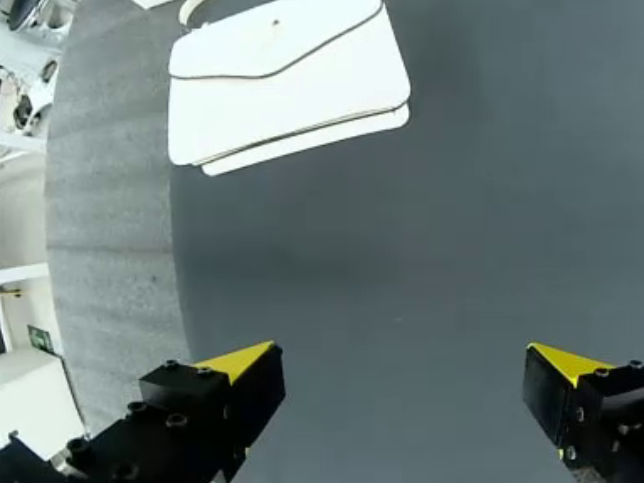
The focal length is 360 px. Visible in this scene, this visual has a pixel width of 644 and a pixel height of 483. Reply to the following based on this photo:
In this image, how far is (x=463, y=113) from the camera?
0.28 m

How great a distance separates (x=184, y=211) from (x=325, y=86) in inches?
7.73

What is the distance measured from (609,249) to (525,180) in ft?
0.38

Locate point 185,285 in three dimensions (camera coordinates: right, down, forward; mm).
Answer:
(-146, 46, 356)

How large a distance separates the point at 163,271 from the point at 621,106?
0.51 metres

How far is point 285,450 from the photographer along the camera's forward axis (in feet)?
1.15

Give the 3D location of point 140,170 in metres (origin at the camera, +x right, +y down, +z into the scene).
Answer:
(-0.209, -0.075, 0.361)

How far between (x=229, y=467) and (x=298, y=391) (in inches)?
10.99

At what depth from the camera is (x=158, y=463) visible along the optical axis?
53 millimetres

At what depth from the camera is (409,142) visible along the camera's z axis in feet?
0.97

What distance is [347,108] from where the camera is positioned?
0.796ft

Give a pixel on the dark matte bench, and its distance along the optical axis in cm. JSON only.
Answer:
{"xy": [569, 164], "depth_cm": 26.5}

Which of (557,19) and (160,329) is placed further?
(160,329)

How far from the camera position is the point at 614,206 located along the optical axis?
0.840ft

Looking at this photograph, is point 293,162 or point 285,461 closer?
point 293,162

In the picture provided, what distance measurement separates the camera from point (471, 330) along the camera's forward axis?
297 millimetres

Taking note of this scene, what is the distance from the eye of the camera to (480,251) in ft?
0.95

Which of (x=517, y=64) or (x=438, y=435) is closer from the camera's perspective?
(x=517, y=64)
